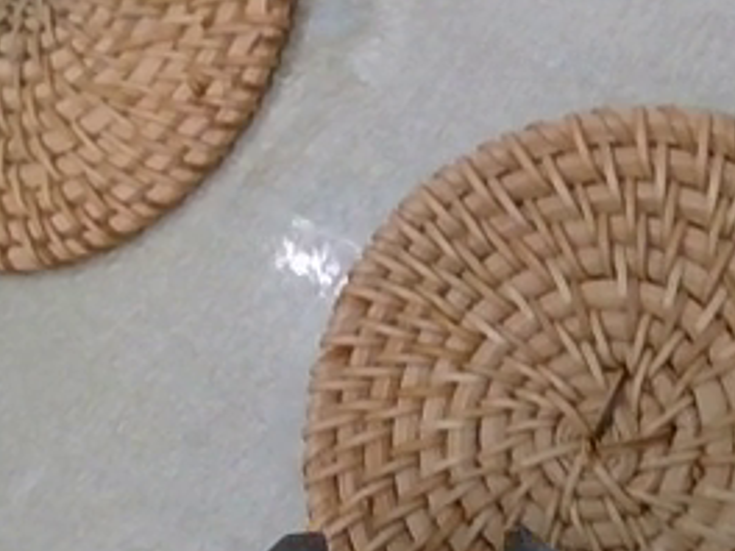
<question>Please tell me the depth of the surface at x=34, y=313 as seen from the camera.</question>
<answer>0.208 metres</answer>
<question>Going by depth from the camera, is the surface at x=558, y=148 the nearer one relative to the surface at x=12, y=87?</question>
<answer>yes</answer>
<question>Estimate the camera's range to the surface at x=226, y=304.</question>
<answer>0.192 metres</answer>
